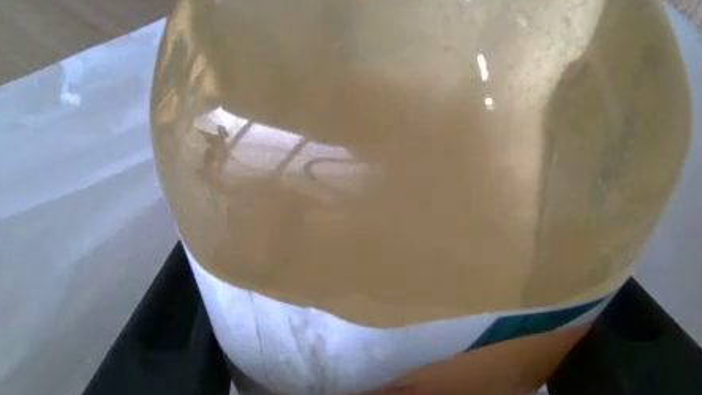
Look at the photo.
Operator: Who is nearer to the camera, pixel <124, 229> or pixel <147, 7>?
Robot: Pixel <124, 229>.
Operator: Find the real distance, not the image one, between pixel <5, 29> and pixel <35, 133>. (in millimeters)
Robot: 234 millimeters.
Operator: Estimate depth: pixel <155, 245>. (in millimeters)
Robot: 177 millimeters.
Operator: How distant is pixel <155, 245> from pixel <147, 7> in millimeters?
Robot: 230 millimeters.
